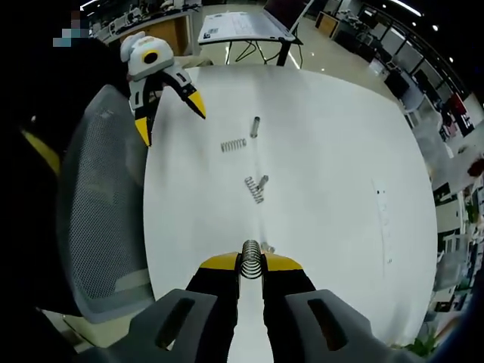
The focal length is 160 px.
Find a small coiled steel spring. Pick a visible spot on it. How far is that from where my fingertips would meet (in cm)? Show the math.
Where the fingertips would meet: at (252, 257), depth ≈ 12.5 cm
Small coiled steel spring: at (255, 192), depth ≈ 30.7 cm
Forward = object depth - fingertip depth = 30.7 - 12.5 = 18.2 cm
Right of the fingertips ≈ 1.1 cm
Down from the fingertips ≈ -4.7 cm
Total distance = √(forward² + right² + down²) = √(18.2² + 1.1² + (-4.7)²) = 18.8 cm
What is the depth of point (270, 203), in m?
0.304
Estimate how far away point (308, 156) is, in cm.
34.5
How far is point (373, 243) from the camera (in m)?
0.298
